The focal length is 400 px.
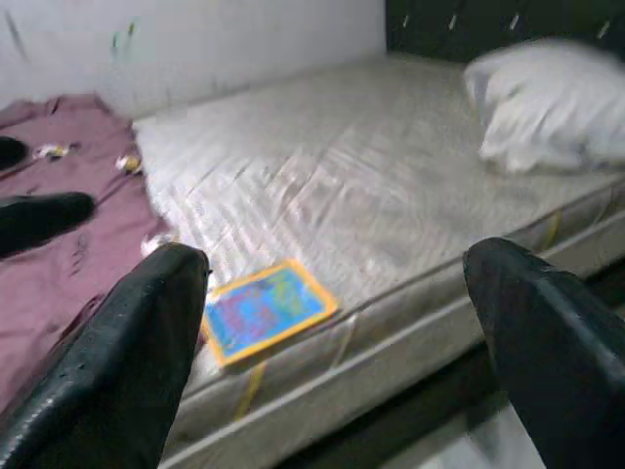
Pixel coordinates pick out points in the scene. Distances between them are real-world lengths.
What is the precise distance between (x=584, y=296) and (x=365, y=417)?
2.159ft

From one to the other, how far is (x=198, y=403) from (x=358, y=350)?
225 mm

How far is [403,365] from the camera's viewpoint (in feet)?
2.040

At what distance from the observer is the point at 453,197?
2.533 ft

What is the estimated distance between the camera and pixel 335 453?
2.128 ft

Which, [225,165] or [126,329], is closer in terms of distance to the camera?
[126,329]

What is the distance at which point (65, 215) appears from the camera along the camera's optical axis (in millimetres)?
182

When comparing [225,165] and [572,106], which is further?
[225,165]

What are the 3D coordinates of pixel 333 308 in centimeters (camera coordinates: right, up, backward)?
(3.2, -11.1, -57.2)

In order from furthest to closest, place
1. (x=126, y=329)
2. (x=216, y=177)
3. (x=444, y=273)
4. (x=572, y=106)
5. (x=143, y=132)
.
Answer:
(x=143, y=132)
(x=216, y=177)
(x=572, y=106)
(x=444, y=273)
(x=126, y=329)

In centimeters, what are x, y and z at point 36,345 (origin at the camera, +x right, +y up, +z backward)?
(-33.2, -13.9, -48.6)

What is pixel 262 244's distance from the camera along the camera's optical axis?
29.06 inches

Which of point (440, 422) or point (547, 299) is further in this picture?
point (440, 422)

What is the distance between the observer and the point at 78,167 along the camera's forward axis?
1.086 meters

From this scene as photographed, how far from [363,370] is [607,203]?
0.559 meters

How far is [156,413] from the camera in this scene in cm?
7.1

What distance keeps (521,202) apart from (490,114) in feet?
1.072

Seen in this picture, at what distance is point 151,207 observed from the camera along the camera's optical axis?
911 millimetres

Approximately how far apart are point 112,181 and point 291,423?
76.1cm

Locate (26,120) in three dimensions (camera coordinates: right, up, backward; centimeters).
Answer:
(-92.2, 35.7, -130.2)

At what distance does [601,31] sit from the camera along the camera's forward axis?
1102mm

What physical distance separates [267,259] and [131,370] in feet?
2.102

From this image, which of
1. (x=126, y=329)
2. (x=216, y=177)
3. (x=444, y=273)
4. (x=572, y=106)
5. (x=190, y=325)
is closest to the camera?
(x=126, y=329)
